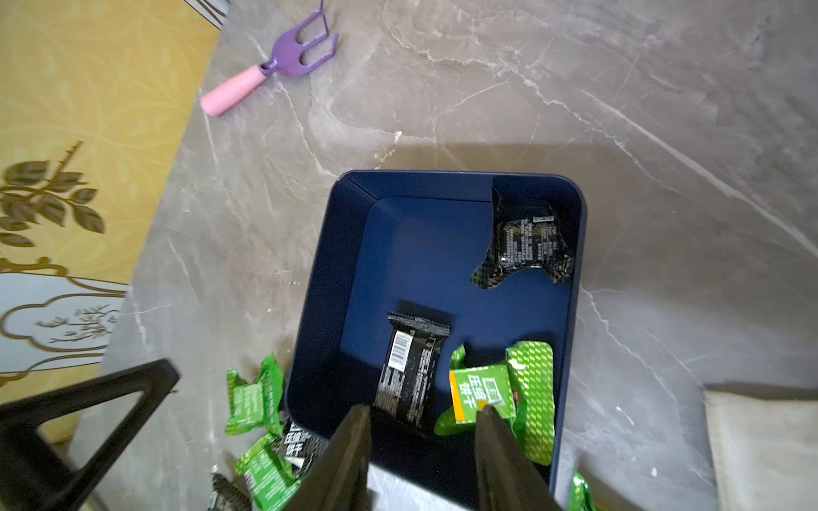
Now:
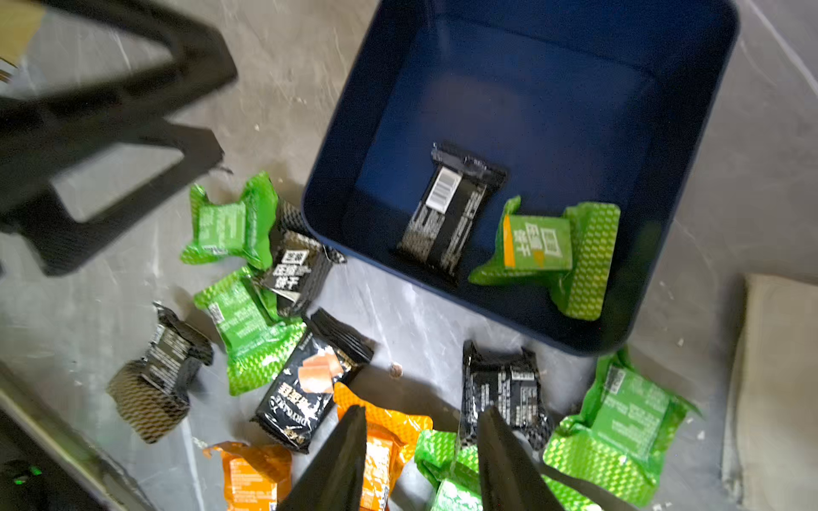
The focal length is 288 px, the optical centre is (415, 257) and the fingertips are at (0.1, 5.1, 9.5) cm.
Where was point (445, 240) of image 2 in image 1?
[408, 396]
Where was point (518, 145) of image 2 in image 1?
[458, 293]
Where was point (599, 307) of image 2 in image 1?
[550, 448]
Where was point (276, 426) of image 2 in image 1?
out of view
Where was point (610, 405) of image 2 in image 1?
out of view
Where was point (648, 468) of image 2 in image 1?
out of view
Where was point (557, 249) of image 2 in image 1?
[499, 397]
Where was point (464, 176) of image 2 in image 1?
[415, 335]
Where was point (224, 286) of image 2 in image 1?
[253, 454]
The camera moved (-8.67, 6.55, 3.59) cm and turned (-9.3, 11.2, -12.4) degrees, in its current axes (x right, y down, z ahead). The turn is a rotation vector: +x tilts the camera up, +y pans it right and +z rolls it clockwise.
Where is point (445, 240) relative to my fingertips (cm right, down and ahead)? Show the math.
In image 1: (408, 396)
Lens distortion: small
With the camera's turn undone = (408, 396) rotated by (9.3, -11.2, 12.4) degrees = (329, 335)
Parallax in x = 329 - 445 = -116 px
Pixels from centre = 329 - 415 = -86 px
Depth = (focal length · move right - pixels from centre · move ahead) / parallax = (288 · (-8.67) - (-86) · 3.59) / (-116) = (-2496.96 - (-308.74)) / (-116) = -2188.22 / (-116) = 18.9 cm
Right of the camera = (x - centre x) · depth / focal length = (445 - 415) · 18.9 / 288 = 2.0 cm
Down from the camera = (y - centre y) · depth / focal length = (240 - 257) · 18.9 / 288 = -1.1 cm
Offset = (right, down, depth) - fingertips = (2.0, -1.1, 18.9) - (0.1, 5.1, 9.5) = (1.9, -6.2, 9.4) cm
Between the fingers? no
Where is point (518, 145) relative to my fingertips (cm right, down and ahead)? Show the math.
In image 1: (458, 293)
Lens distortion: small
With the camera's turn undone = (458, 293) rotated by (9.3, -11.2, 12.4) degrees = (398, 248)
Parallax in x = 398 - 518 = -120 px
Pixels from centre = 398 - 415 = -17 px
Depth = (focal length · move right - pixels from centre · move ahead) / parallax = (288 · (-8.67) - (-17) · 3.59) / (-120) = (-2496.96 - (-61.03)) / (-120) = -2435.93 / (-120) = 20.3 cm
Right of the camera ≈ 7.2 cm
Down from the camera ≈ -7.4 cm
Offset = (right, down, depth) - fingertips = (7.2, -7.4, 20.3) - (0.1, 5.1, 9.5) = (7.1, -12.5, 10.8) cm
Between the fingers? no
